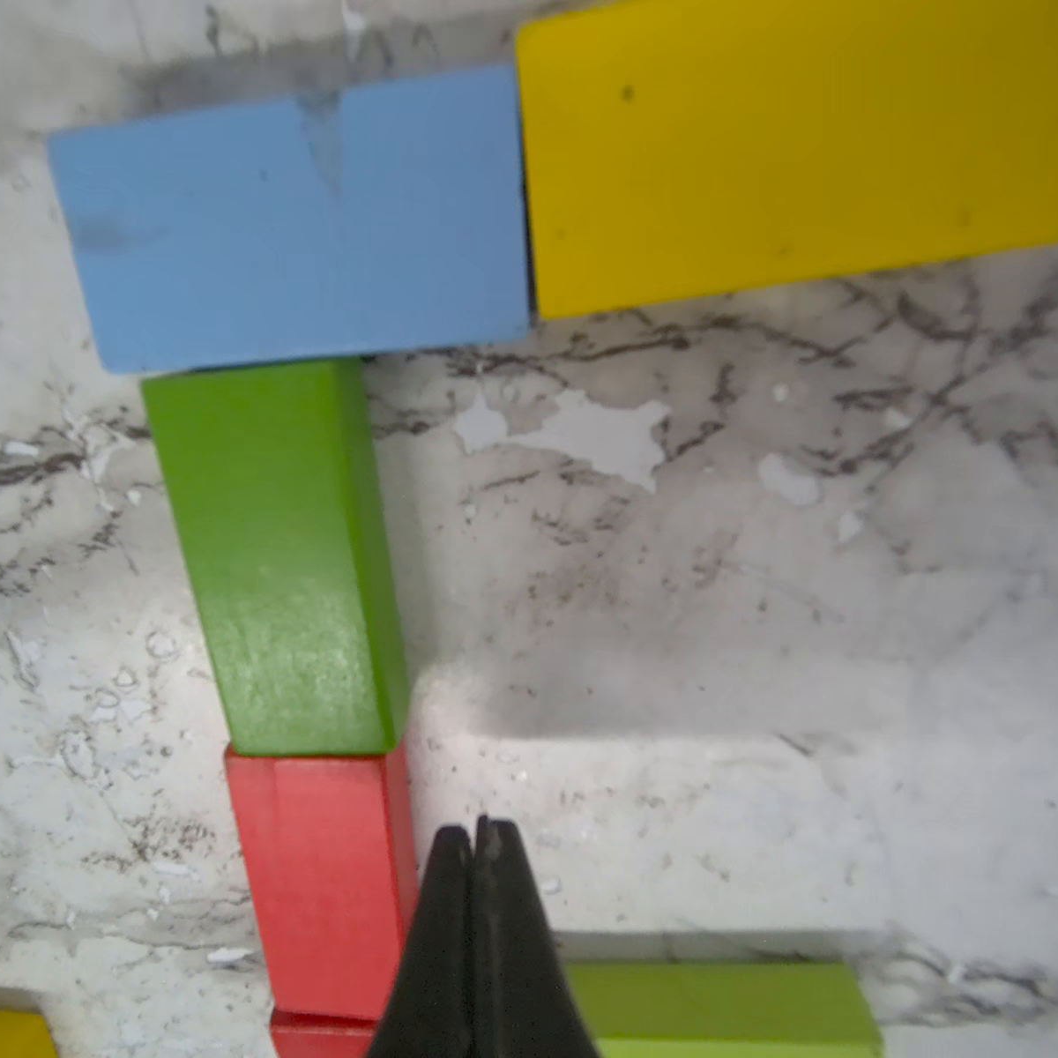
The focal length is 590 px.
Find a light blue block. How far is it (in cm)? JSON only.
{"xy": [290, 220], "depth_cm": 7.5}
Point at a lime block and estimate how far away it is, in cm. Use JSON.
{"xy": [721, 1003], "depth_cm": 11.7}
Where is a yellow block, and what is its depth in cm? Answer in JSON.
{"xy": [799, 157], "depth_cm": 6.6}
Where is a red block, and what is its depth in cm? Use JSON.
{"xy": [320, 881], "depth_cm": 11.0}
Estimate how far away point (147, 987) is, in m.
0.149
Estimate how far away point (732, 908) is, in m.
0.120
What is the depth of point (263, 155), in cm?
7.3
